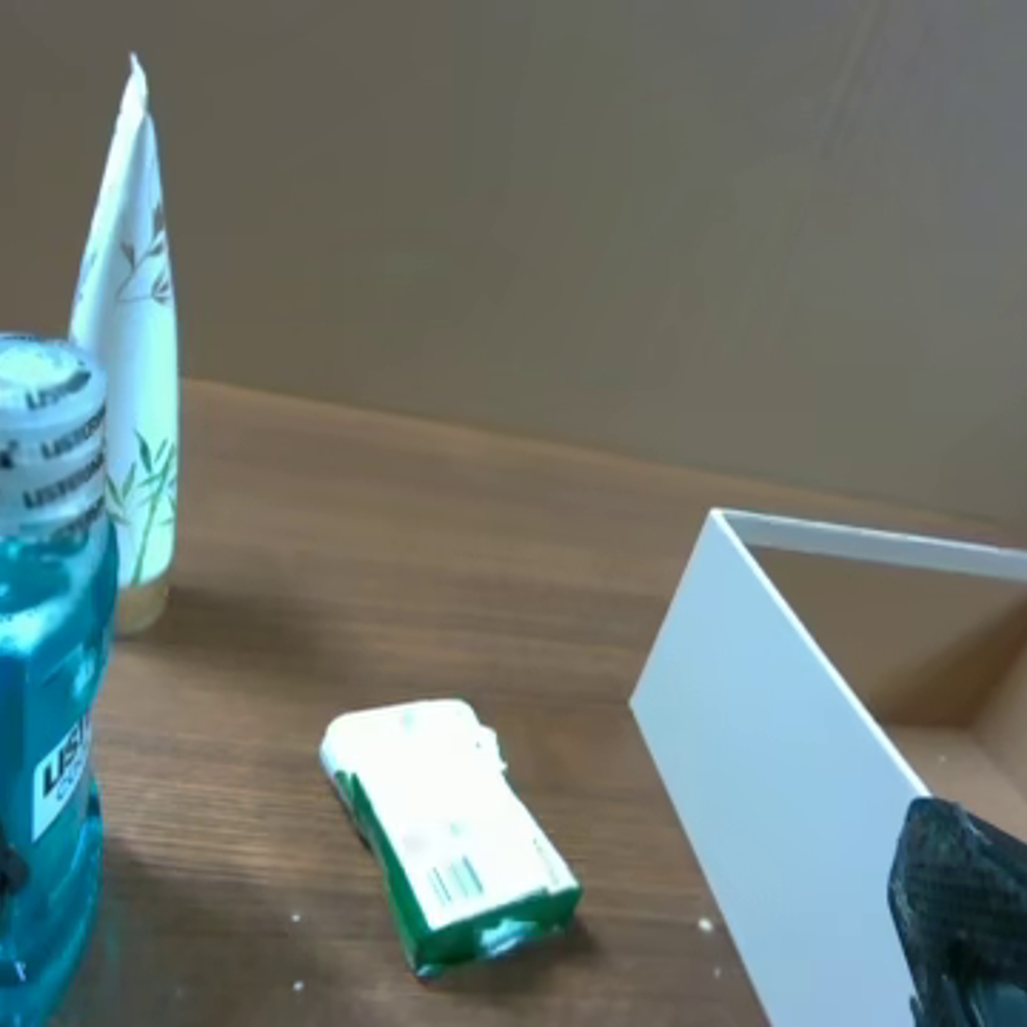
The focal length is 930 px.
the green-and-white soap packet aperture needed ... 5.0 centimeters
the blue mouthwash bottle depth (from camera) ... 17.3 centimeters
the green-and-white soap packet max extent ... 9.0 centimeters
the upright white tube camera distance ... 32.0 centimeters
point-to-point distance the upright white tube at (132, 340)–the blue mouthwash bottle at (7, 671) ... 17.5 centimeters
